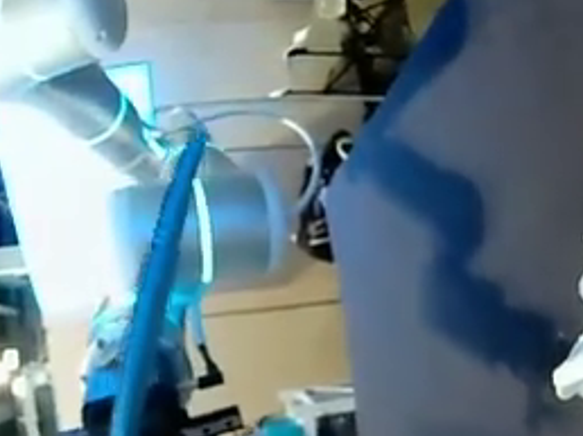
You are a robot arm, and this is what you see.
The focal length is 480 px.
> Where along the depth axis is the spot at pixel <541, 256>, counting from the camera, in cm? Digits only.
41.1
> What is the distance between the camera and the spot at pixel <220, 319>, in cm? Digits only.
233.8
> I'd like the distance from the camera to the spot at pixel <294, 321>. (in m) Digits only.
2.401
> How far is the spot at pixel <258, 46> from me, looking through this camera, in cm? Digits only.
245.3
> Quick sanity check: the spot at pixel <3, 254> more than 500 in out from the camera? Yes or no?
No.
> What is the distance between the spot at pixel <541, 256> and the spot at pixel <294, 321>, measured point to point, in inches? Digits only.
81.2
